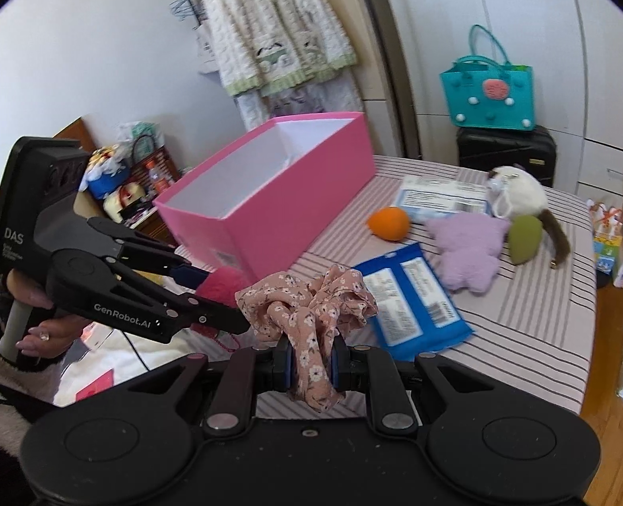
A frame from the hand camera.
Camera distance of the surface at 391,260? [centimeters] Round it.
31 centimeters
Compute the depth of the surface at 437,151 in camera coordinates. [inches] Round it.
44 inches
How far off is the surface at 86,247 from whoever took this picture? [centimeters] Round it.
16 centimeters
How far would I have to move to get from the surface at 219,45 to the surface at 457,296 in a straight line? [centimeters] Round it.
105 centimeters
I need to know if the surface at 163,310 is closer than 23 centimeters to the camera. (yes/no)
yes
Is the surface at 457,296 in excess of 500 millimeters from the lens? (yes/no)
no
